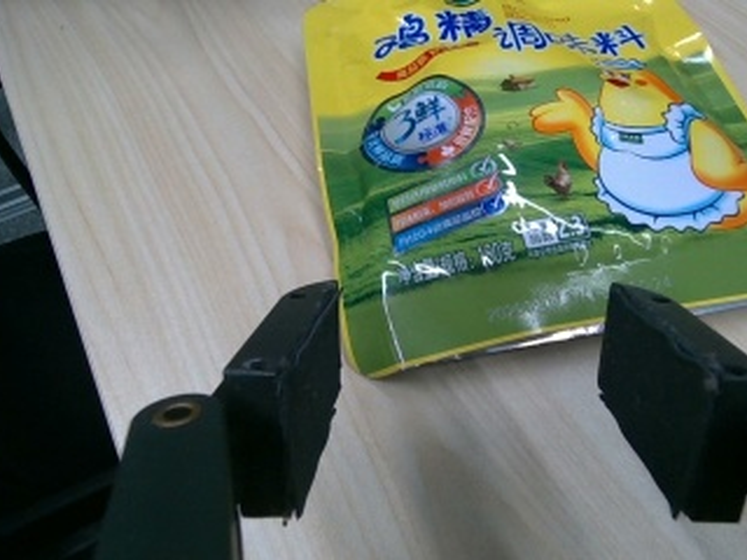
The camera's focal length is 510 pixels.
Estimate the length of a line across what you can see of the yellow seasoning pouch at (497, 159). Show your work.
Actual size: about 14.8 cm
Opposite edges: (326, 193), (745, 112)
Size in pixels = sqrt((745 - 326)^2 + (193 - 112)^2) = 427 px
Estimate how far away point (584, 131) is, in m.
0.158
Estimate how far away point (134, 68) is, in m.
0.214
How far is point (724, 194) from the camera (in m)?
0.148
